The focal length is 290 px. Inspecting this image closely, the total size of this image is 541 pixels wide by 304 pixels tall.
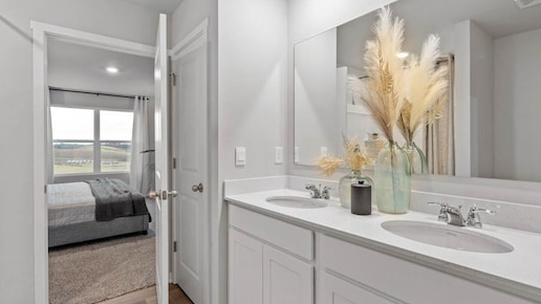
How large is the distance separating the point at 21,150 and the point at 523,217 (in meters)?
2.79

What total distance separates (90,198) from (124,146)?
2897 mm

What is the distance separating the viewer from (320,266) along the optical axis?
4.03ft

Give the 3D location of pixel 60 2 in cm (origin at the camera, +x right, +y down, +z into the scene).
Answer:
(-153, -108, 209)

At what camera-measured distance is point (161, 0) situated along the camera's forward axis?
238cm

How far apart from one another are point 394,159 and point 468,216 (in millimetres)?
384

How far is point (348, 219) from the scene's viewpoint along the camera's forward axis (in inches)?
51.4

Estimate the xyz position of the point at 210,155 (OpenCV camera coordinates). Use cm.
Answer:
(-41, 3, 193)

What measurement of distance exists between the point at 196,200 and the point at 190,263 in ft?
1.82

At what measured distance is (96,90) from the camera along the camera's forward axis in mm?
5666

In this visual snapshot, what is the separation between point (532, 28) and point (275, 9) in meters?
1.49

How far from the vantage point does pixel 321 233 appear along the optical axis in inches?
48.4

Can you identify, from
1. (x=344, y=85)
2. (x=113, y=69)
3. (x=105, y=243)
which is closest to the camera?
(x=344, y=85)

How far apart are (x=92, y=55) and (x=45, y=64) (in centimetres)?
185

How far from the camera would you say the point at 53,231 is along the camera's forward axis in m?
3.21

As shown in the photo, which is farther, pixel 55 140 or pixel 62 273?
pixel 55 140

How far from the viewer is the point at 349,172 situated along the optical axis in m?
1.81

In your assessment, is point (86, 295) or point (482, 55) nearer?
point (482, 55)

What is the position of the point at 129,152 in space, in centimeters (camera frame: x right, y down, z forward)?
(-314, 2, 631)

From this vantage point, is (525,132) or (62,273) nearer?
(525,132)

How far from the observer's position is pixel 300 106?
2.12 metres

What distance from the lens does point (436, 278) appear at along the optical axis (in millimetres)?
861

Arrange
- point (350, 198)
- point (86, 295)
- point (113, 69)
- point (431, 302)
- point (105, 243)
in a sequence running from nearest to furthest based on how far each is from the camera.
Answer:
point (431, 302) < point (350, 198) < point (86, 295) < point (105, 243) < point (113, 69)
